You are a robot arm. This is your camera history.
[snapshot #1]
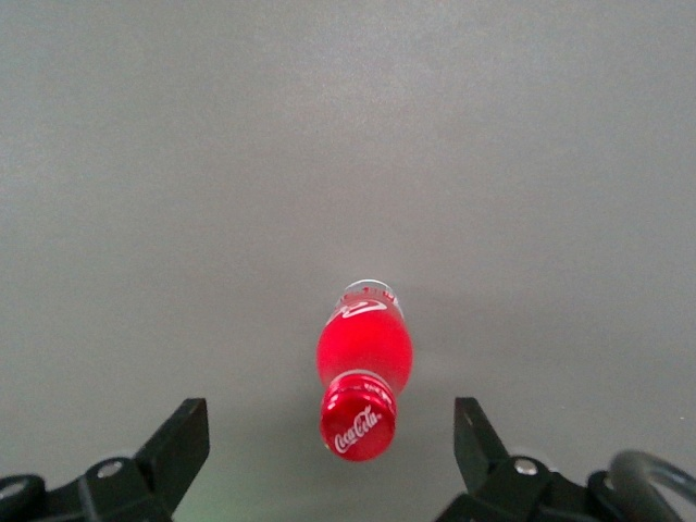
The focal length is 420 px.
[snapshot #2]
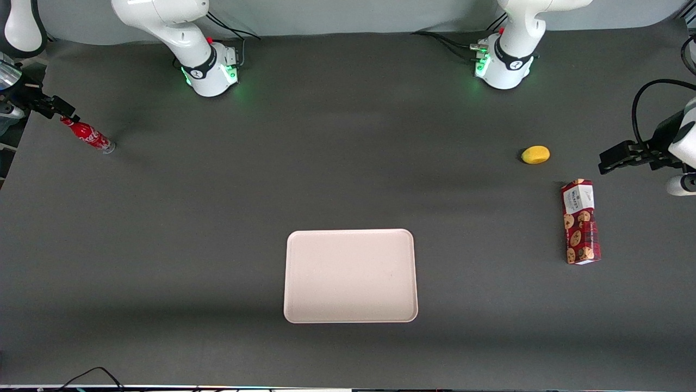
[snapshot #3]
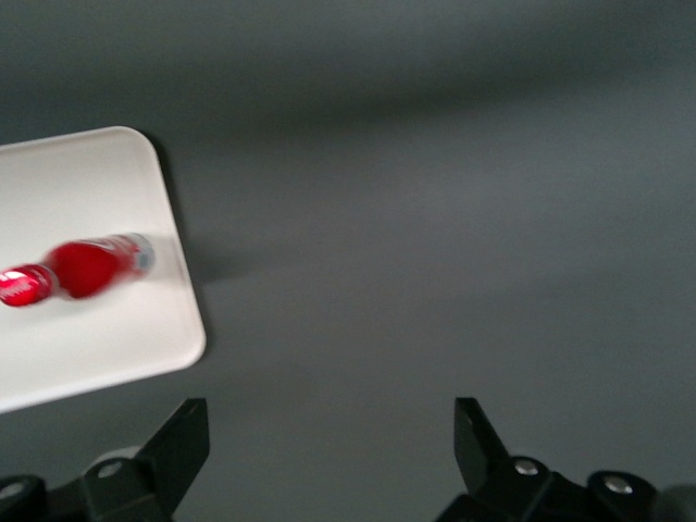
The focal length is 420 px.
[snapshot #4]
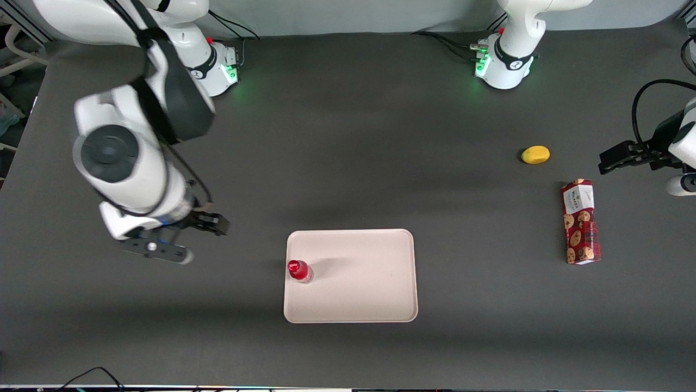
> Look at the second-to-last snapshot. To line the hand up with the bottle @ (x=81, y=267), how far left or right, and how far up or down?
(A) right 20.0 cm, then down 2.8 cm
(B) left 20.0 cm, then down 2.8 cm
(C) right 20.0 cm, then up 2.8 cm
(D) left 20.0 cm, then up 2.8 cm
(D)
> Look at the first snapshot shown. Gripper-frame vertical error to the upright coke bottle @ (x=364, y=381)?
up 1.1 cm
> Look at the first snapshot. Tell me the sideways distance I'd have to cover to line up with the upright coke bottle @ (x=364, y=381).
right 1.4 cm
